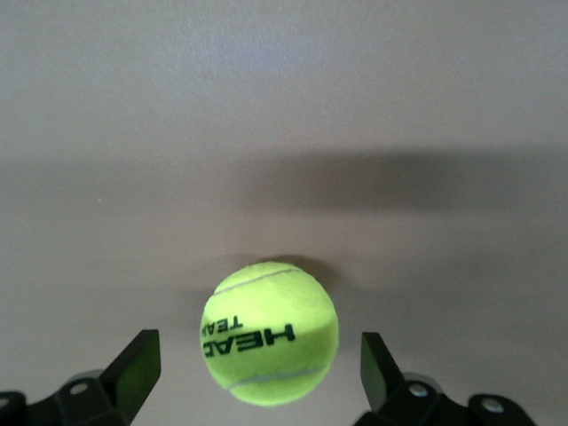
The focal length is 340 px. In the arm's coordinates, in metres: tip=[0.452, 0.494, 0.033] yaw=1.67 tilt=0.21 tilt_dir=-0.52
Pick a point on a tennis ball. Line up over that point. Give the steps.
Tennis ball: at (271, 327)
Spot straight below the gripper: (263, 339)
Gap right in the image: about 0.007 m
Gap up in the image: about 0.017 m
Image right, in the arm's axes = (cos(yaw), sin(yaw)) = (cos(1.67), sin(1.67)) = (-0.099, 0.995)
Image up, in the arm's axes = (-sin(yaw), cos(yaw)) = (-0.995, -0.099)
Move = gap right * image right + gap up * image up = 0.007 * (-0.099, 0.995) + 0.017 * (-0.995, -0.099) = (-0.018, 0.005) m
Target = tip + move = (0.452, 0.494) + (-0.018, 0.005) = (0.434, 0.499) m
Distance to move = sqrt((-0.018)^2 + 0.005^2) = 0.019 m
Lined up already (within 0.02 m)? 0.019 < 0.02, so yes
